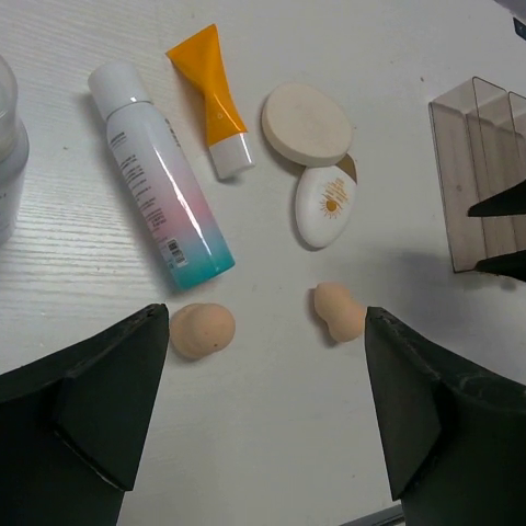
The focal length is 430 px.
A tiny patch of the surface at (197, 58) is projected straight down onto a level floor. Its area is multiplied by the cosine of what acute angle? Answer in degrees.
Around 56 degrees.
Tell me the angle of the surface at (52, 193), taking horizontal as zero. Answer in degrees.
Around 0 degrees.
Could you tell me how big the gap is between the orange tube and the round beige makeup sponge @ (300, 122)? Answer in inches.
Around 1.4 inches.
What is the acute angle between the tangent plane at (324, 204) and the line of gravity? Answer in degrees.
Around 82 degrees.
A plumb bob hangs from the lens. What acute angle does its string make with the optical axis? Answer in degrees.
Around 33 degrees.
